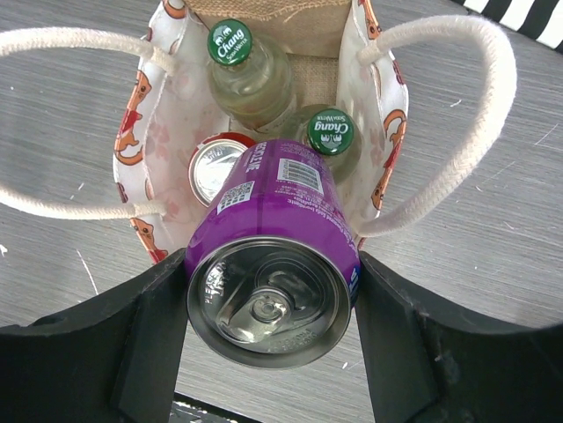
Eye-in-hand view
Which has the larger depth value, pixel column 237, row 234 or pixel column 174, row 186?
Pixel column 174, row 186
Estimate the distance between the camera and pixel column 32, row 82. Give it in meters.
0.388 m
How far does the camera sit from pixel column 321, row 113? Give it in meters.
0.193 m
